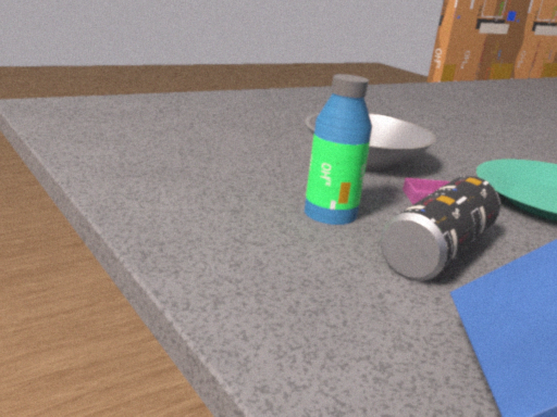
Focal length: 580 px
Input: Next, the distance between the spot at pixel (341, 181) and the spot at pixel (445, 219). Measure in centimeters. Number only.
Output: 10.6
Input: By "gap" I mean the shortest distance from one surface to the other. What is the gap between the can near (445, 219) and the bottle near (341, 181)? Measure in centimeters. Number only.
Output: 5.3
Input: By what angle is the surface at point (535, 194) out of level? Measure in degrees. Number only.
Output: 0
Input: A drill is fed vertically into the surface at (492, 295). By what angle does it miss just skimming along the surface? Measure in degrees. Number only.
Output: 51
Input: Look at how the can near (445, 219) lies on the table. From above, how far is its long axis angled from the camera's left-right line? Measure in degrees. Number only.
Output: 53
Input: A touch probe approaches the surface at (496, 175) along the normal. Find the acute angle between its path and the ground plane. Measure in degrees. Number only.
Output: 66
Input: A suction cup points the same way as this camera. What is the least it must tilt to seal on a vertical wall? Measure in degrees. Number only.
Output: 23
